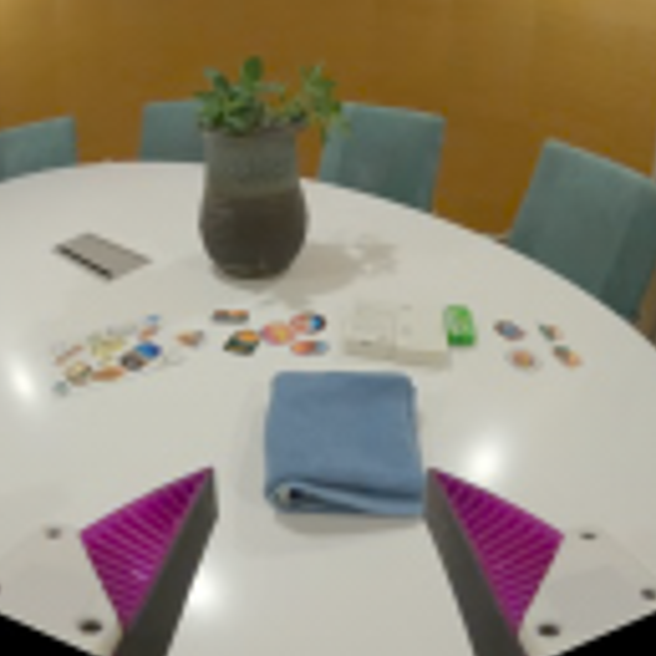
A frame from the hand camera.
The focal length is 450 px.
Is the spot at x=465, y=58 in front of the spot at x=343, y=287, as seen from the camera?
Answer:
no
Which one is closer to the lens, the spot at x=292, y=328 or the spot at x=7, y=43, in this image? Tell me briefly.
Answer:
The spot at x=292, y=328 sits closer.
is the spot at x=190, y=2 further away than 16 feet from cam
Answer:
no
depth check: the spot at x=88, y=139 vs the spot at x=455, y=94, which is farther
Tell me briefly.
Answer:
The spot at x=88, y=139 is further.
